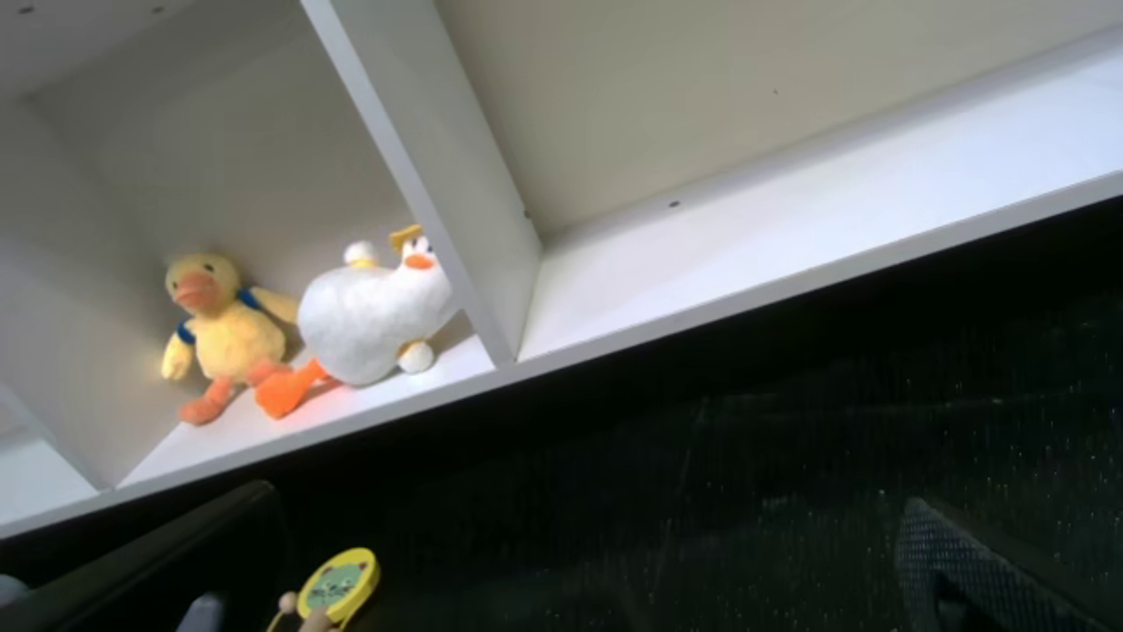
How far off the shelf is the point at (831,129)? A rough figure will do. 0 centimetres
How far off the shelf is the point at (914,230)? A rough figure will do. 0 centimetres
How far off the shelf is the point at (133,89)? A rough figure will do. 23 centimetres
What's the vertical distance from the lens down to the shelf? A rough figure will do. 15 centimetres
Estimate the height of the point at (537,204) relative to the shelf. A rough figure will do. 3 centimetres
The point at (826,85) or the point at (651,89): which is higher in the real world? the point at (651,89)
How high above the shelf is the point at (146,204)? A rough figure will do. 16 centimetres
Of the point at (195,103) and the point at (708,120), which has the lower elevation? the point at (708,120)
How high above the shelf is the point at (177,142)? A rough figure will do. 19 centimetres
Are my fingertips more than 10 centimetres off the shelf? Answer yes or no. no
